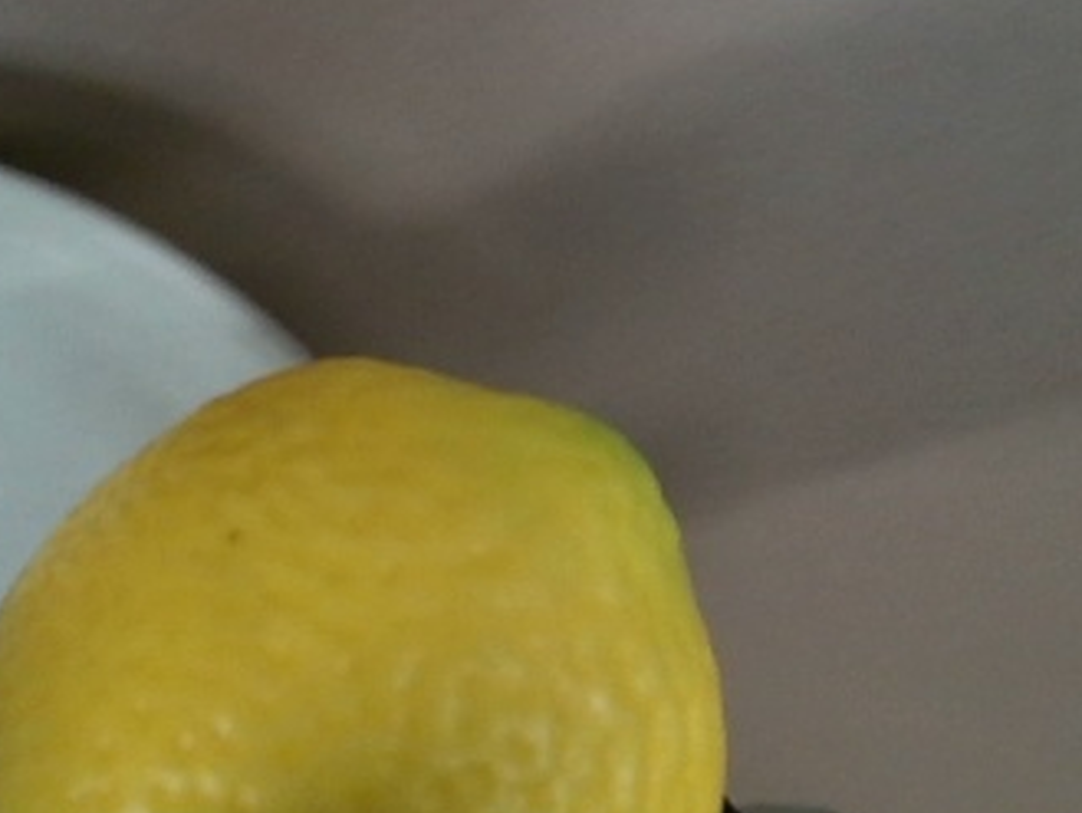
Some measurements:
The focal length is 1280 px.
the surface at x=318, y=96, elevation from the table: 0 cm.
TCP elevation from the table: 4 cm.
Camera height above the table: 18 cm.
